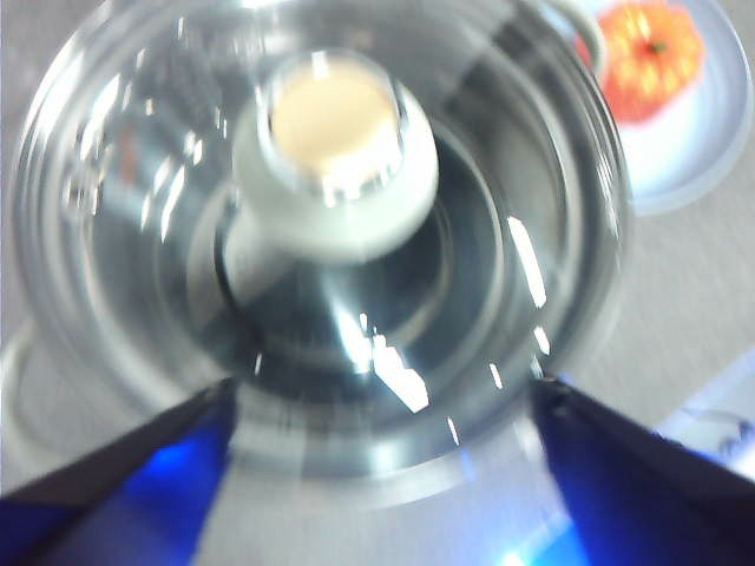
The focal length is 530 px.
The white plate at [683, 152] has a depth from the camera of 382 mm.
